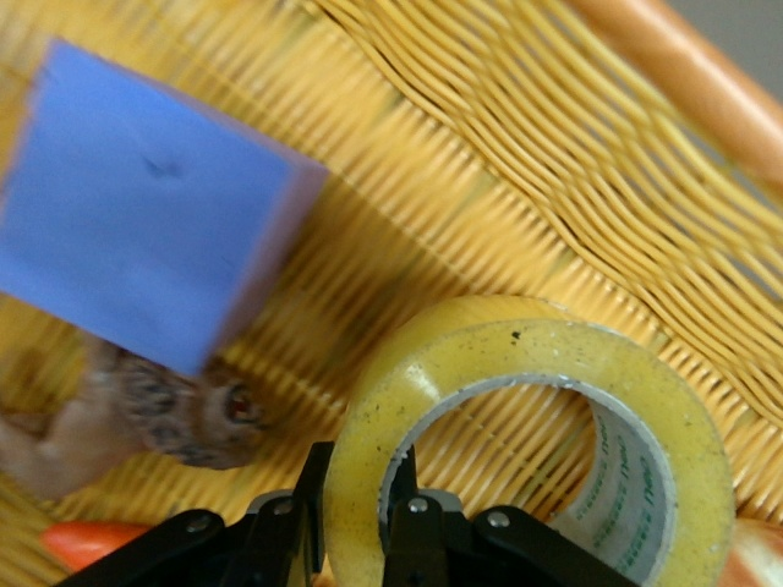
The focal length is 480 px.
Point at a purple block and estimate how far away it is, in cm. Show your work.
Location: (153, 214)
Edge pixels: (88, 331), (194, 101)
Apparent size = sqrt((194 - 88)^2 + (331 - 101)^2) = 253 px
Actual size ≈ 6.3 cm
Distance = focal length * actual size / apparent size = 480 * 6.3 / 253 = 12.0 cm
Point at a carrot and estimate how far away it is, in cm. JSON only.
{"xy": [77, 543], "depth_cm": 17.6}
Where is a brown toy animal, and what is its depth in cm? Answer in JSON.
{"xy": [135, 406], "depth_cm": 15.4}
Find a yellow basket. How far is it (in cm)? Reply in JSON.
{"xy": [569, 153], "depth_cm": 13.7}
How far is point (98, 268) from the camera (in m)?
0.115
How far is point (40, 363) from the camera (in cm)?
18.0
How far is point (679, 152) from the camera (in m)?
0.114
